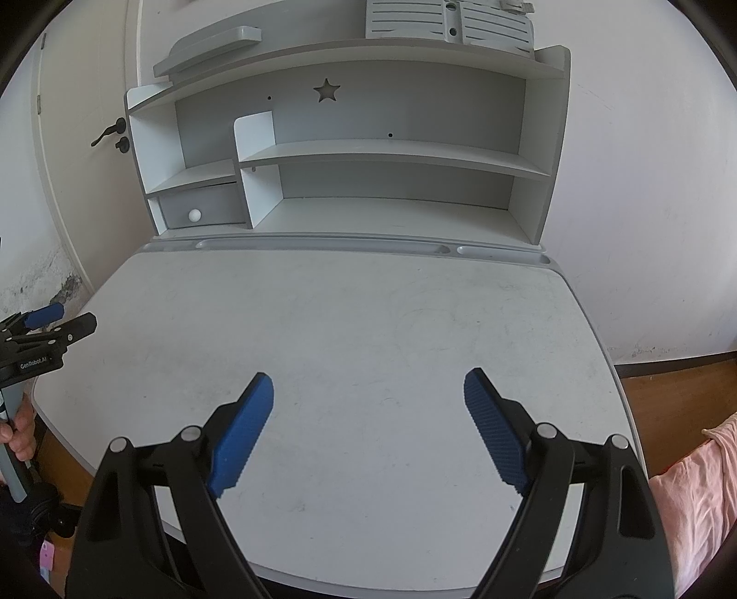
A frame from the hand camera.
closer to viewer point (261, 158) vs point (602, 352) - point (602, 352)
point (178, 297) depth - 0.318 meters
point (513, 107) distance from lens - 0.374 meters
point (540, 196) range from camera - 0.369 meters
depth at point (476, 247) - 0.395 meters
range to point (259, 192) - 0.450 meters
